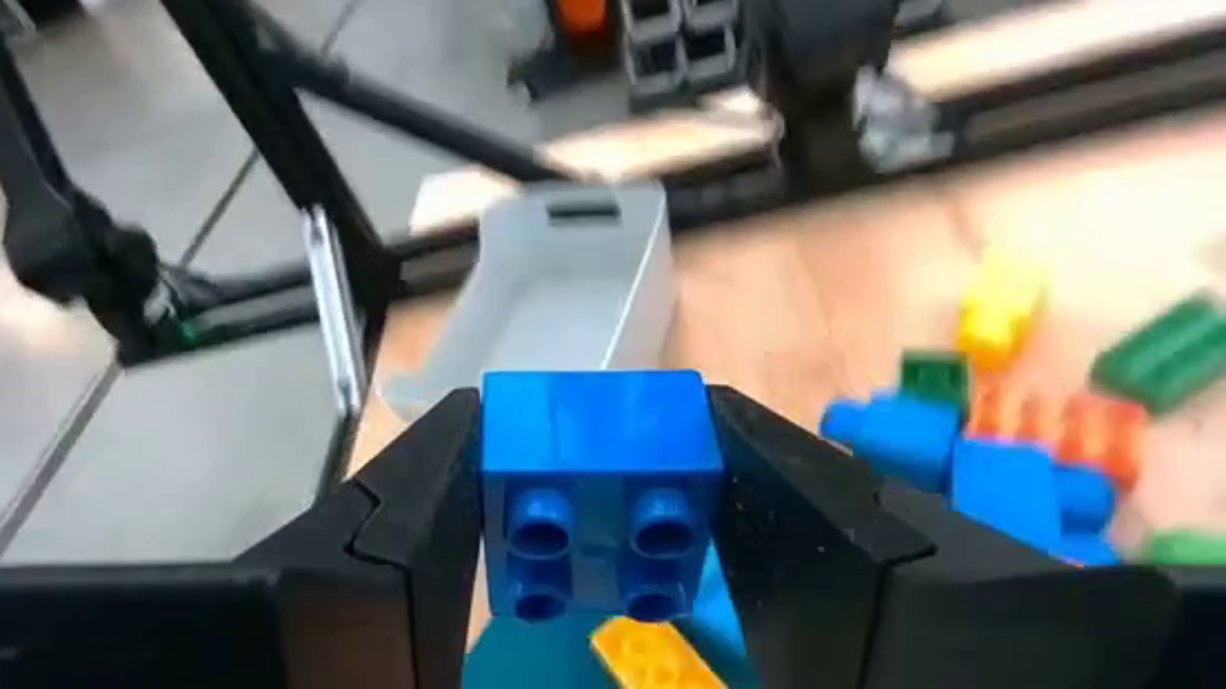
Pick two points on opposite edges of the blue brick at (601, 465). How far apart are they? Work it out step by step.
Actual span ≈ 3.5 cm
Edges: (601, 372), (601, 612)
Span in the image = 612 − 372 = 240 px
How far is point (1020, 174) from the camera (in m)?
0.475
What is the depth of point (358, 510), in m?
0.067
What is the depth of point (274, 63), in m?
0.465
